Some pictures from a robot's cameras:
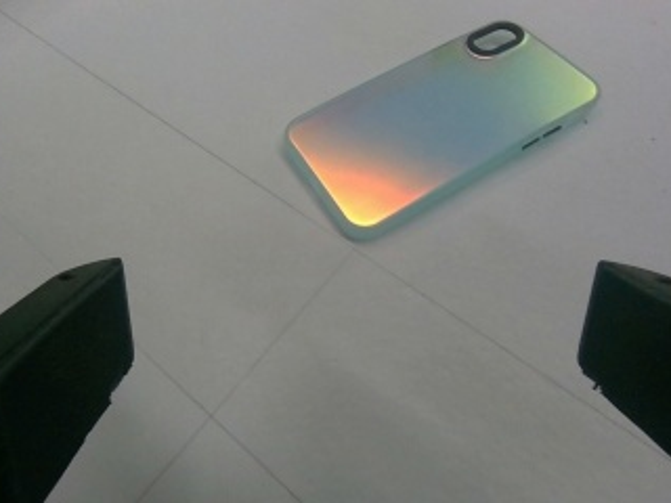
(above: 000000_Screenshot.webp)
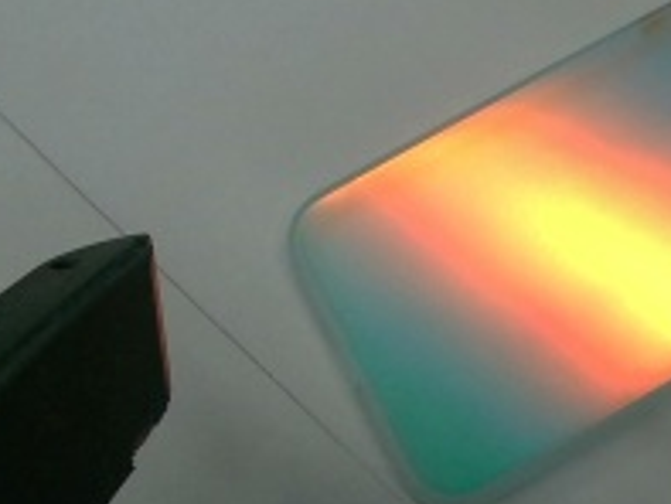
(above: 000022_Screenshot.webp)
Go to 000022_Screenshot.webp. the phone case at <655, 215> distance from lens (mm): 157
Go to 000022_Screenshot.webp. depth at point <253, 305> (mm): 176
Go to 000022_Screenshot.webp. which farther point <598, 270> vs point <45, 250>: point <45, 250>
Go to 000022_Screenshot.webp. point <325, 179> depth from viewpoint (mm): 179
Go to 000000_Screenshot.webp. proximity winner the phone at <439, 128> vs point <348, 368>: point <348, 368>
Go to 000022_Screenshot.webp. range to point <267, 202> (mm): 182
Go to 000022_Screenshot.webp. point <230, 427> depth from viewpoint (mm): 170
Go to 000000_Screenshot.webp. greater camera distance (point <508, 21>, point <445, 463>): point <508, 21>
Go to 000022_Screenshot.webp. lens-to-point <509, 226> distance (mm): 165
